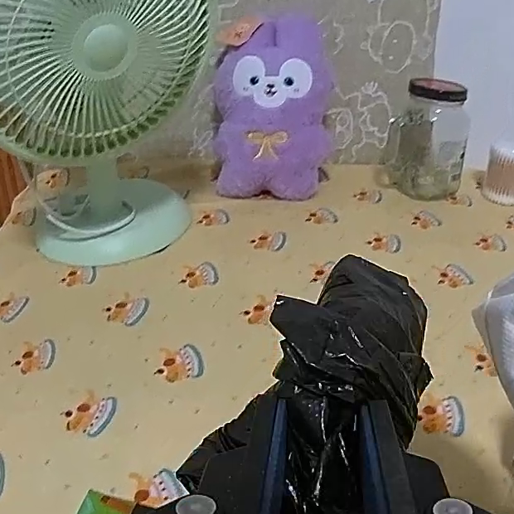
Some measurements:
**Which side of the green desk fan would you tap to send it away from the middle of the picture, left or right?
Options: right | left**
right

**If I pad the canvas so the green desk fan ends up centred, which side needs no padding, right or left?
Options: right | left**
right

